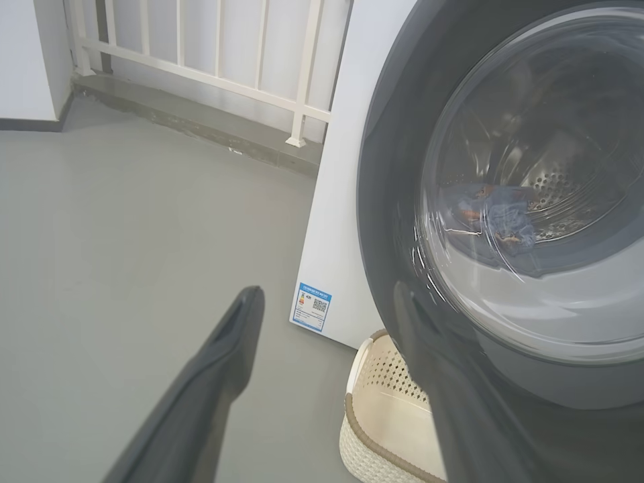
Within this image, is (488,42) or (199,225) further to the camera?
(199,225)

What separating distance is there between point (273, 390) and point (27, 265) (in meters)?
0.569

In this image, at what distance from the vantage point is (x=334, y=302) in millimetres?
597

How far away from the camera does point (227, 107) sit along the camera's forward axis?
1311mm

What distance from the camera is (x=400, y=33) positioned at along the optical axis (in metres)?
0.351

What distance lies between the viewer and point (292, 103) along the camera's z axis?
1144mm

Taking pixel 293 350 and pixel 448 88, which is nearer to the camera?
pixel 448 88

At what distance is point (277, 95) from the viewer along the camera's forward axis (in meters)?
1.153

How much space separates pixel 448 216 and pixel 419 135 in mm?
138

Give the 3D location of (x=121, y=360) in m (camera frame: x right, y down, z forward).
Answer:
(-0.330, 0.196, 0.552)

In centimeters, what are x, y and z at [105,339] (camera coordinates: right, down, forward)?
(-37.1, 16.9, 57.7)

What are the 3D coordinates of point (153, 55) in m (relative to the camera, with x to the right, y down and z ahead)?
(-0.641, -0.708, 1.235)

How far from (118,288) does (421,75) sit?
67.0cm

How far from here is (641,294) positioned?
0.413 m

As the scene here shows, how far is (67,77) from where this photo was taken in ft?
3.985

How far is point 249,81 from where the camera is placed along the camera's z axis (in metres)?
1.159

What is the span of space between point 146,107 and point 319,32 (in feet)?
2.463

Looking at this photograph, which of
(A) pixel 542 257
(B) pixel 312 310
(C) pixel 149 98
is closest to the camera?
(A) pixel 542 257

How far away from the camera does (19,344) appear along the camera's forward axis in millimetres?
541

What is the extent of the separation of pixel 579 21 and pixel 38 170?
1.288 m

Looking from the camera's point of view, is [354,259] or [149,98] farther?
[149,98]

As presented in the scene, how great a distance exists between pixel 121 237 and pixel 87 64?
100.7cm

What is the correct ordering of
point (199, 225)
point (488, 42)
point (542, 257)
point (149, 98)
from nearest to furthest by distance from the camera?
point (488, 42)
point (542, 257)
point (199, 225)
point (149, 98)
